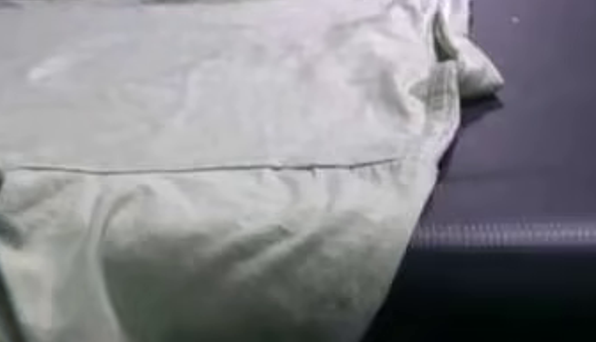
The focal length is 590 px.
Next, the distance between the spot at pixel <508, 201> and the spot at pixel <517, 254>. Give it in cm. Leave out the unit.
3.0
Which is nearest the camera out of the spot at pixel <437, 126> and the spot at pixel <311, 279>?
spot at pixel <311, 279>
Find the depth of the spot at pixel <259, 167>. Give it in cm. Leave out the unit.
25.7
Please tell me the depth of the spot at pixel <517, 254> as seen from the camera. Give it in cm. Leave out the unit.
21.1
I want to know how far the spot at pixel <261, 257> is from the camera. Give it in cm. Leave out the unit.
21.2
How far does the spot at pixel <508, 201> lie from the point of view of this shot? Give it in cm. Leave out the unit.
23.5
